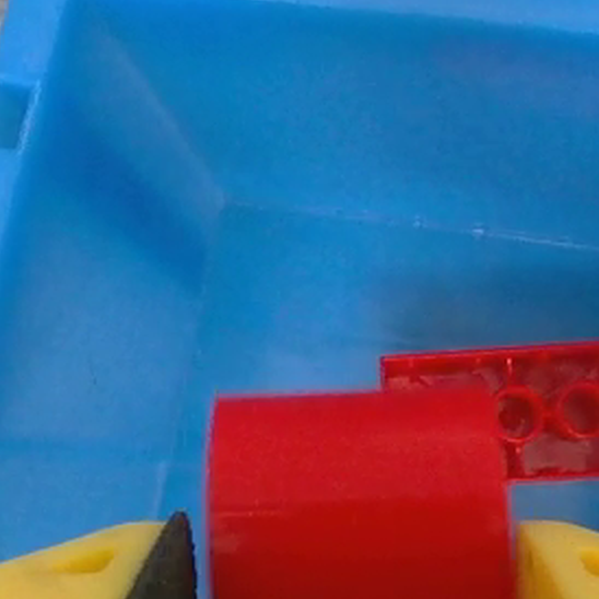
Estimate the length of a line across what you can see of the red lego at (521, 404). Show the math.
Real size ≈ 3.0 cm
Edge pixels: (518, 349), (527, 480)
Apparent size = √((527 − 518)² + (480 − 349)²) = 131 px
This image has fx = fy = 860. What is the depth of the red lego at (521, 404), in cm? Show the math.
Depth = focal length × real size / apparent size = 860 × 3.0 / 131 = 19.7 cm
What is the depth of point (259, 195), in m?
0.237
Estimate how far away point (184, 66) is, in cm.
16.1
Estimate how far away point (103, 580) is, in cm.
7.4
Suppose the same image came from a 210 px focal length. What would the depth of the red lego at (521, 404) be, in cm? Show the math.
Depth = focal length × real size / apparent size = 210 × 3.0 / 131 = 4.8 cm
